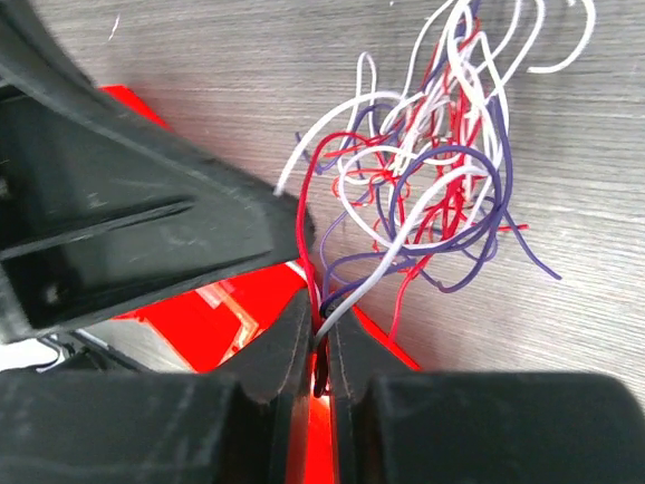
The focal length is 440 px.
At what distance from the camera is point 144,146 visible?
0.369ft

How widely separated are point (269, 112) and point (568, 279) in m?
0.20

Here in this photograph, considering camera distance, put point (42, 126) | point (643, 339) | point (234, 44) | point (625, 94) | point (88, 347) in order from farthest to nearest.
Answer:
point (88, 347) → point (234, 44) → point (643, 339) → point (625, 94) → point (42, 126)

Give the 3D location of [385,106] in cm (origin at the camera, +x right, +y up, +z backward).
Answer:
(3.4, 7.4, -23.8)

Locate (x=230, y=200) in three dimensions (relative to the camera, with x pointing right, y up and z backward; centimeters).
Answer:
(-2.5, 1.2, -12.2)

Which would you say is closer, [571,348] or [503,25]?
[503,25]

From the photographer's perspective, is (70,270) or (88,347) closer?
(70,270)

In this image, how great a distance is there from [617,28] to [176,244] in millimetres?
188

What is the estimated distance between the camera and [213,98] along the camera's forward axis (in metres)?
0.31

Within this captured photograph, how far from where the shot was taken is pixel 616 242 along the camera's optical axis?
20.2cm

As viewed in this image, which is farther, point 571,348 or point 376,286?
point 376,286

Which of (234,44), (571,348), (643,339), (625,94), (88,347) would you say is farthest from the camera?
(88,347)

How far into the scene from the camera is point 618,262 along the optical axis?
0.670 feet

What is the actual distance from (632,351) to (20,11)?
283 millimetres

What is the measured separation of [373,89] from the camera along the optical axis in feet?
0.79

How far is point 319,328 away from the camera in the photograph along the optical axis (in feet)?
0.39

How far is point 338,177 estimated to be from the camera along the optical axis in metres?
0.27

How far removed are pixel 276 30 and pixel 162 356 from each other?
0.39 m

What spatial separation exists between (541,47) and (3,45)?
19.6cm

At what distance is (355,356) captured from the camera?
0.293 ft

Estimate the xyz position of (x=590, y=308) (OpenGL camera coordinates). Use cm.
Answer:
(13.7, -3.4, -21.9)

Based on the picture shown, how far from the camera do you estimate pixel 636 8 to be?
168 millimetres

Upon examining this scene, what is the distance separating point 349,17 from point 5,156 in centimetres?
18.3
